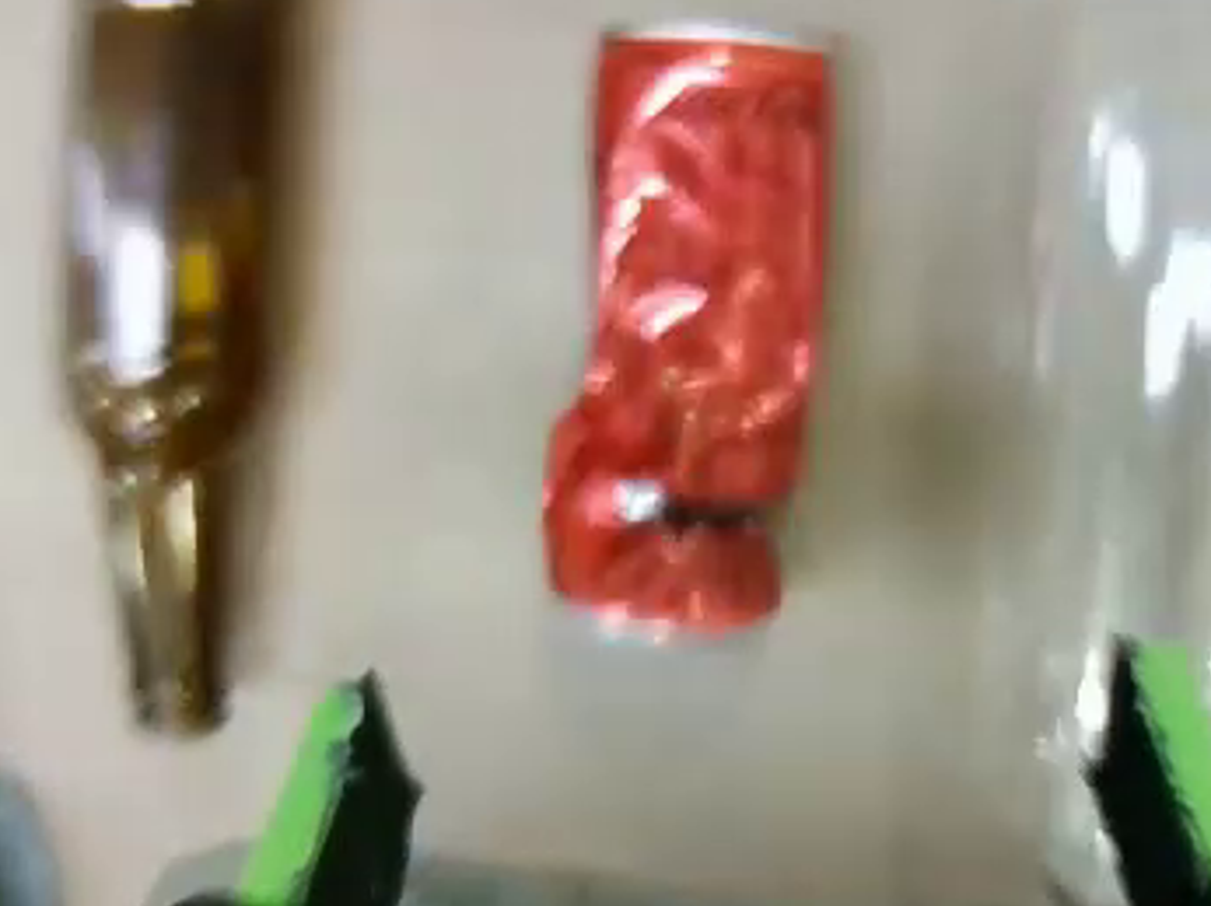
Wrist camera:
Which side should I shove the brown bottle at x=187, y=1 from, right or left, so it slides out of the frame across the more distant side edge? left
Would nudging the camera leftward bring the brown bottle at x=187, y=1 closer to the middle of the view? yes
